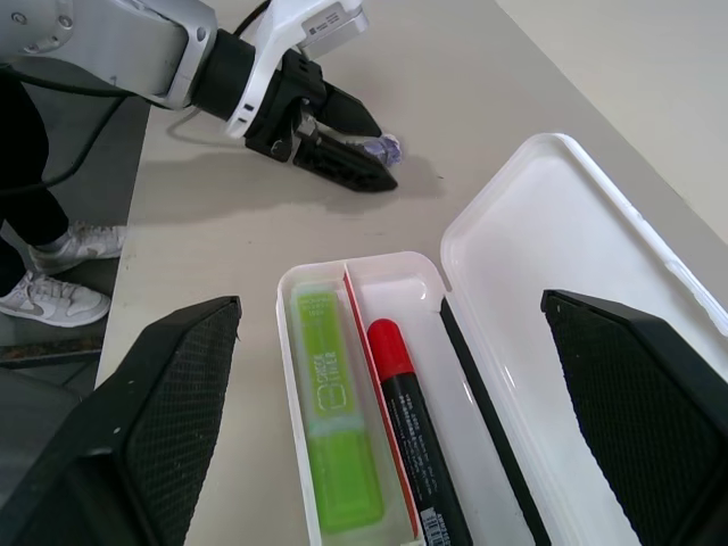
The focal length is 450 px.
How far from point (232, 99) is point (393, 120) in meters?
0.137

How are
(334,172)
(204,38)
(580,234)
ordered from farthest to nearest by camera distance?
(334,172) > (204,38) > (580,234)

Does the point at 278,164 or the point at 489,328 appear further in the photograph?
the point at 278,164

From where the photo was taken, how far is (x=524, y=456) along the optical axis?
0.606ft

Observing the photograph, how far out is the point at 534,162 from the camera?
211 millimetres

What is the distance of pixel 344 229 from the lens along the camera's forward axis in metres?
0.276

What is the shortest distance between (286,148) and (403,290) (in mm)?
113

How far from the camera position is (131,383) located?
62mm

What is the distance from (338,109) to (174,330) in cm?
25.6

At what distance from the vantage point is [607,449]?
0.252 feet

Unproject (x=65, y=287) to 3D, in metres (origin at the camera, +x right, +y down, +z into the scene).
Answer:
(-0.588, 0.028, 0.897)

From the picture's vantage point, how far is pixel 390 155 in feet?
1.011

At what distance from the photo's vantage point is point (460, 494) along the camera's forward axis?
191mm

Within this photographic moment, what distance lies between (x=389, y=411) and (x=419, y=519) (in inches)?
1.65

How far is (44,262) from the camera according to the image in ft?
3.026

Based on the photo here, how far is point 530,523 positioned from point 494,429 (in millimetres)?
38

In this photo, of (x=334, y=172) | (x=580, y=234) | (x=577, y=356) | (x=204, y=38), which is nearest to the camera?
(x=577, y=356)

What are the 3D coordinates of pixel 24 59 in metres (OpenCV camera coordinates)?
(-0.176, -0.113, 0.235)

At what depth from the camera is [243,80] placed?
0.802ft

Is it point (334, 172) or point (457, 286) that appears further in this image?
point (334, 172)

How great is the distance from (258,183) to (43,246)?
851 mm

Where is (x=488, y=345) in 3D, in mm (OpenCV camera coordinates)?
(62, 34, 211)

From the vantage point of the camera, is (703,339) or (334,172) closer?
(703,339)
